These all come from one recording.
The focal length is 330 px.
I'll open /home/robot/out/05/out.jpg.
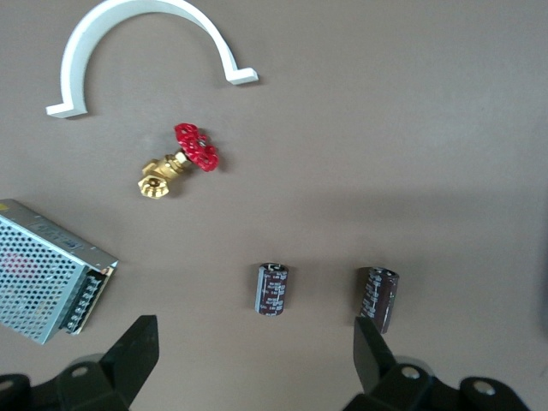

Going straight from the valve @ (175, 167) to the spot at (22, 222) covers 6.3 inches.
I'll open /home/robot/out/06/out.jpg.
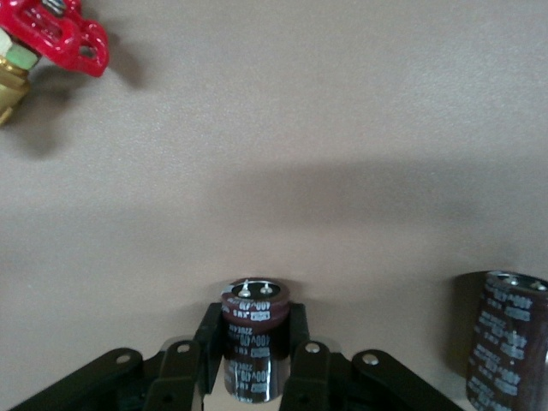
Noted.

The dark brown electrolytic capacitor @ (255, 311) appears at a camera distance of 5.4 inches.
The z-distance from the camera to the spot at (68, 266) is 6.4 inches.
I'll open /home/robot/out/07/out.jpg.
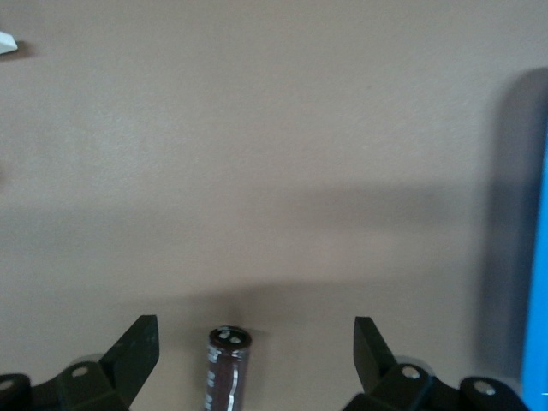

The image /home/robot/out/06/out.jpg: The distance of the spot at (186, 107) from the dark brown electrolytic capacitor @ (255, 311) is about 3.7 inches.
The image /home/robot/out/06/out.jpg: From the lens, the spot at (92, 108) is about 5.9 inches away.
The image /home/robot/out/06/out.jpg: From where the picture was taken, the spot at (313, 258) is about 6.3 inches away.
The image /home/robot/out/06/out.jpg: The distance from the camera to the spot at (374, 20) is 5.6 inches.
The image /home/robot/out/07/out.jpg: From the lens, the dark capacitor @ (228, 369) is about 8.3 inches away.
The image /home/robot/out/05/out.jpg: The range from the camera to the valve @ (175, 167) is 12.2 inches.
